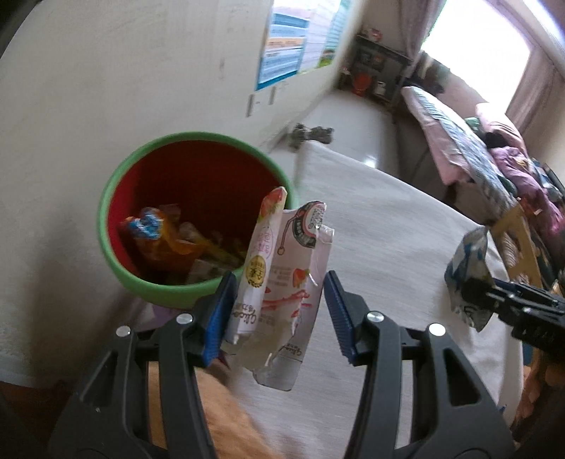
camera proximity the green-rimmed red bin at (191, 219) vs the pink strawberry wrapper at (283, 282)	pink strawberry wrapper
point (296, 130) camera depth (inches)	44
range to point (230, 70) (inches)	17
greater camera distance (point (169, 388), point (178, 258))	point (178, 258)
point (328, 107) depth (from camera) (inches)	63
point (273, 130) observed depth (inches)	39
